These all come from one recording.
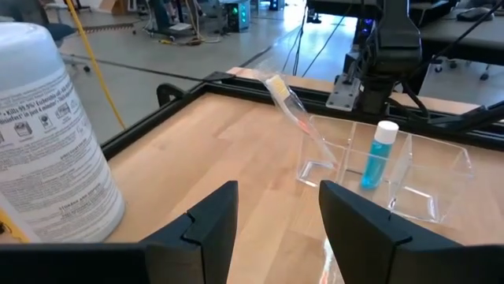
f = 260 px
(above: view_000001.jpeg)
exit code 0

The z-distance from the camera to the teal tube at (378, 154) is 31.1 centimeters.
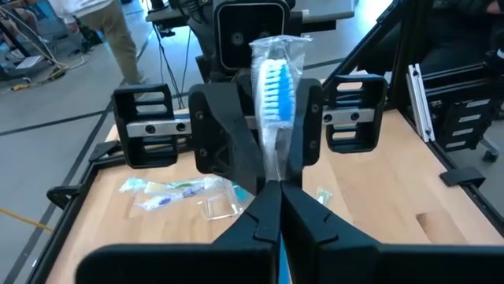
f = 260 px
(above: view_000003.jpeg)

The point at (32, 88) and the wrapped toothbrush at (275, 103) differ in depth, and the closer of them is the wrapped toothbrush at (275, 103).
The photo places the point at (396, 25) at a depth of 45.6 centimeters.
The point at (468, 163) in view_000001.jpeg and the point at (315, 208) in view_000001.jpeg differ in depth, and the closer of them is the point at (315, 208) in view_000001.jpeg.
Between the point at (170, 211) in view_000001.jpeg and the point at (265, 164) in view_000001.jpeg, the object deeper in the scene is the point at (265, 164) in view_000001.jpeg.
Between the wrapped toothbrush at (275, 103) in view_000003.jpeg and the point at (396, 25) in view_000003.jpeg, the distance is 46.1 centimeters.
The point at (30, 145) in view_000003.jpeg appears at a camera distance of 241.6 centimeters.
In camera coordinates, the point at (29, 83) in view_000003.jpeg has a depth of 349.4 centimeters.
